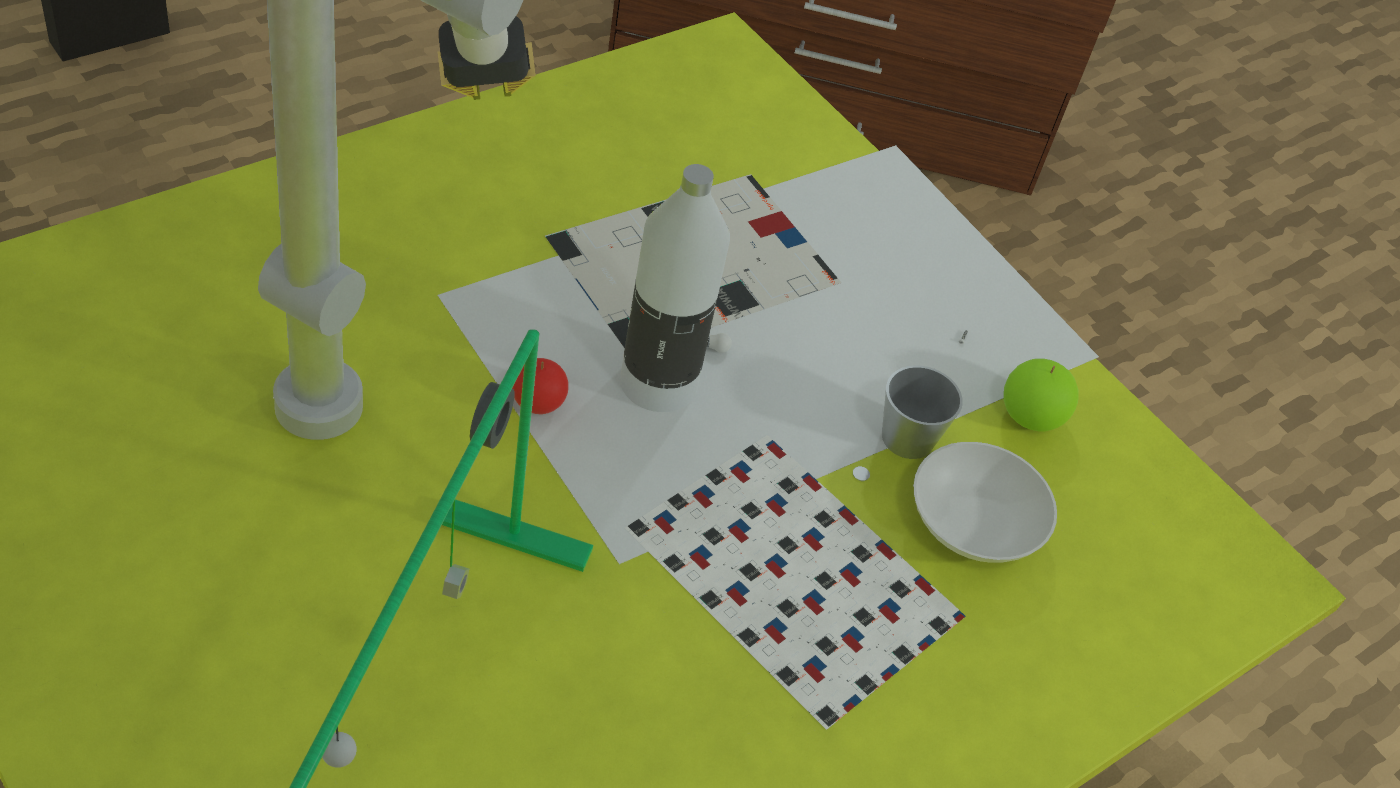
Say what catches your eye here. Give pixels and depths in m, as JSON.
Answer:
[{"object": "bottle", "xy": [675, 296], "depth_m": 1.621}, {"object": "ball", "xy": [340, 750], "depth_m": 1.157}]

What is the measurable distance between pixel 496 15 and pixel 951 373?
728 mm

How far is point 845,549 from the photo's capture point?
1.67m

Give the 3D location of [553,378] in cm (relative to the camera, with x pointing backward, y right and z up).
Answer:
(-169.8, -15.6, 1.7)

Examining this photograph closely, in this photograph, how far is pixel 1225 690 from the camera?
2.43m

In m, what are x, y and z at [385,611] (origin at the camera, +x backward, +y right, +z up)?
(-1.184, -0.234, -0.162)

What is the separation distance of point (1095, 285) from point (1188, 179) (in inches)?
16.63

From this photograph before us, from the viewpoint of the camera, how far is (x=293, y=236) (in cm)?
147.3

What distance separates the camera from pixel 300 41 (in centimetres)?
130.7

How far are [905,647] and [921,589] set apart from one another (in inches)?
2.98

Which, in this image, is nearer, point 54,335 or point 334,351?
point 334,351

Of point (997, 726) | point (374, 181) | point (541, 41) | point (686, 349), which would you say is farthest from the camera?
point (541, 41)

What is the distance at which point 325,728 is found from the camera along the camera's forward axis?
43.91 inches

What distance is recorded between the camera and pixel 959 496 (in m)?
1.74

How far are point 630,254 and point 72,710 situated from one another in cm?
81.7

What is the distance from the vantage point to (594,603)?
1.58 m

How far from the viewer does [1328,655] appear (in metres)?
2.50
